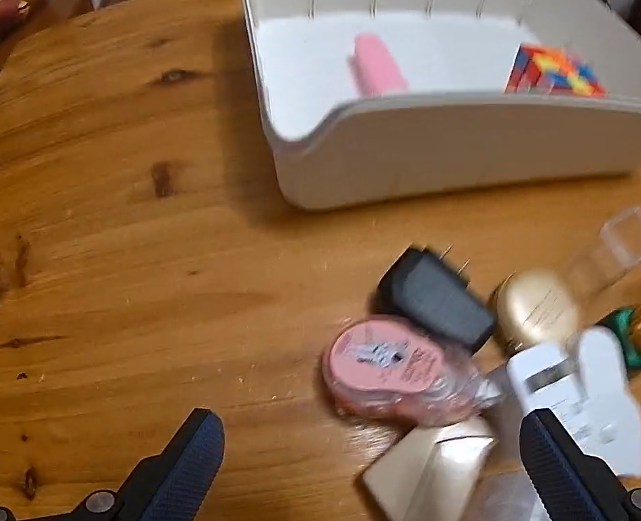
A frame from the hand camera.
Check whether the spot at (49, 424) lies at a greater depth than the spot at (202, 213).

No.

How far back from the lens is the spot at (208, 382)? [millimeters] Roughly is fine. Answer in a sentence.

Measured from the camera, the spot at (208, 382) is 191mm away.

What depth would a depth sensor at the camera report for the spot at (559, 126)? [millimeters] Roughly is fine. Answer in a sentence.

Along the camera's viewing axis, the spot at (559, 126) is 196mm out.

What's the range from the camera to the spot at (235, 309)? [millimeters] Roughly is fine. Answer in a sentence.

Along the camera's viewing axis, the spot at (235, 309) is 209mm out.

